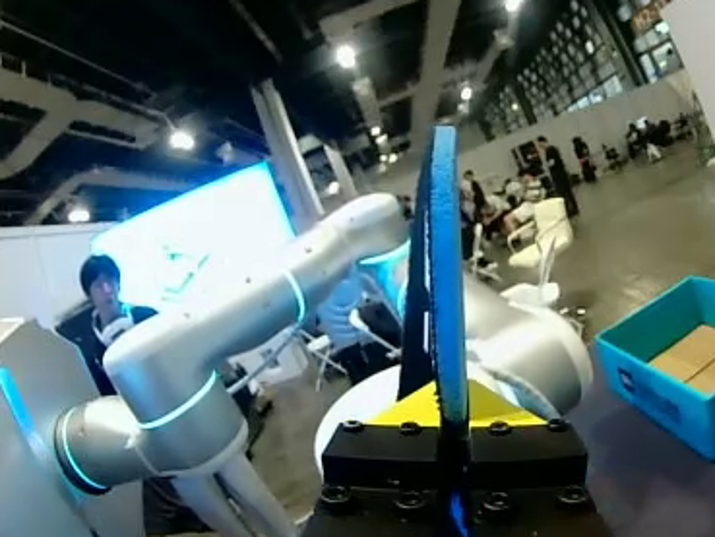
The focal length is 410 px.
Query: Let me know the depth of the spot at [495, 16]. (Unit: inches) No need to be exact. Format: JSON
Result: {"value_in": 230}
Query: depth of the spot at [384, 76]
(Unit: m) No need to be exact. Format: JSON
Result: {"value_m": 6.50}
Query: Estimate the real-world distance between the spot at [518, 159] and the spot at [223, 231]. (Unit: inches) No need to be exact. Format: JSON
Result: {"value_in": 228}
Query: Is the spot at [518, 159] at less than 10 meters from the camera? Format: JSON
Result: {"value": true}
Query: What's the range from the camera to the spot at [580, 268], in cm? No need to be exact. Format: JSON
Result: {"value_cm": 384}
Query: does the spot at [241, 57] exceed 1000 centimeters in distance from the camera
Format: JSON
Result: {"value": false}
